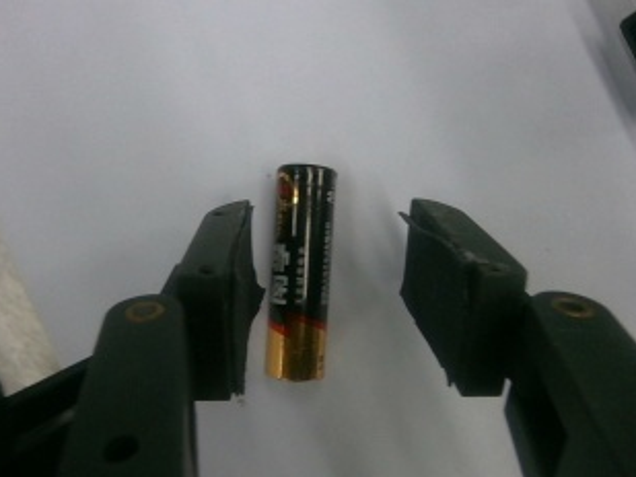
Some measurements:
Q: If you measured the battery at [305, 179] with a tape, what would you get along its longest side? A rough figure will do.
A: About 0.05 m.
